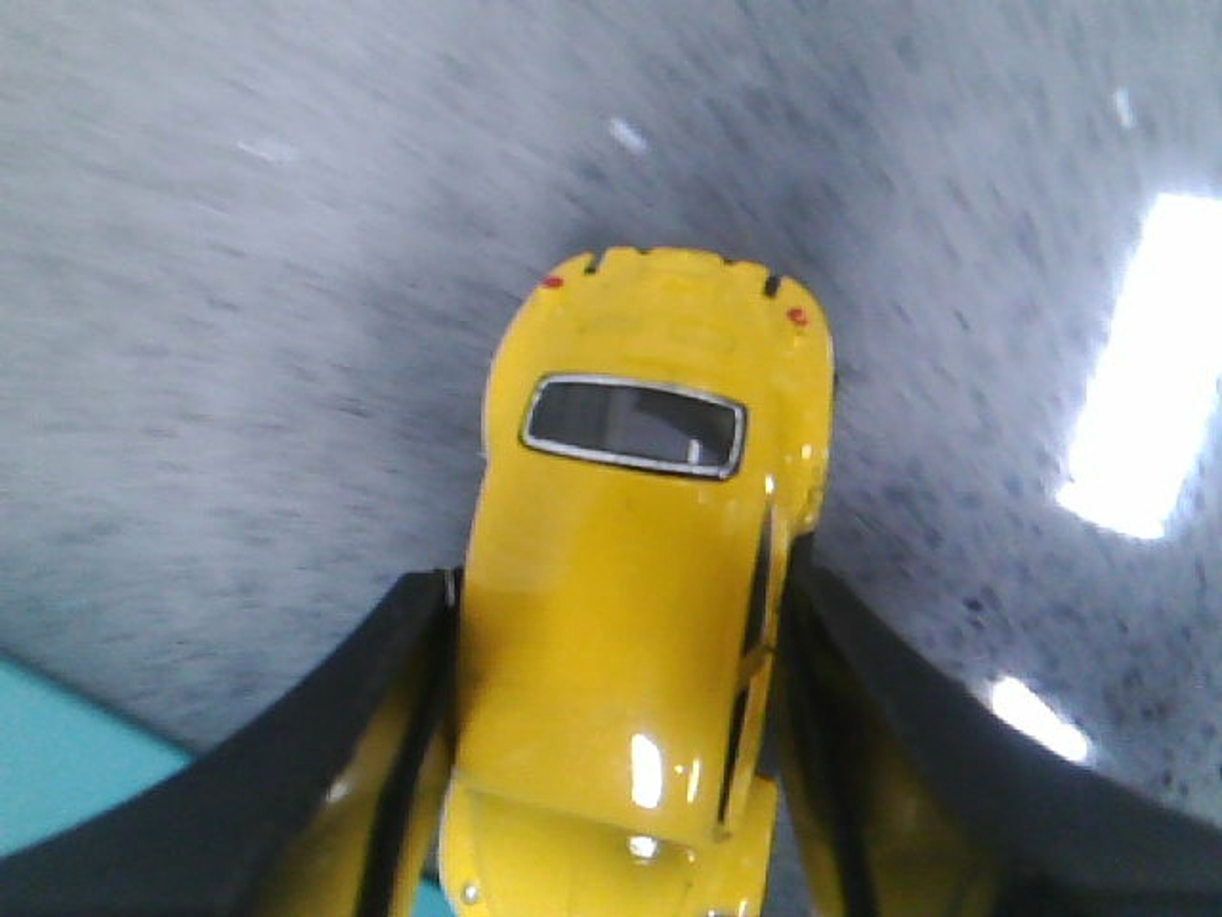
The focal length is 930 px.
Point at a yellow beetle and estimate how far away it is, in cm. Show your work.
Location: (659, 396)
Edges: (467, 570), (776, 606)
Size in the image = √((776 − 467)² + (606 − 570)²) = 311 px
Real size ≈ 3.7 cm
Depth = focal length × real size ÷ size in the image = 930 × 3.7 ÷ 311 = 11.1 cm
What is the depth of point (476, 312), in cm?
17.2
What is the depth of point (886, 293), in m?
0.150
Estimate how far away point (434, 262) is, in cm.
17.3
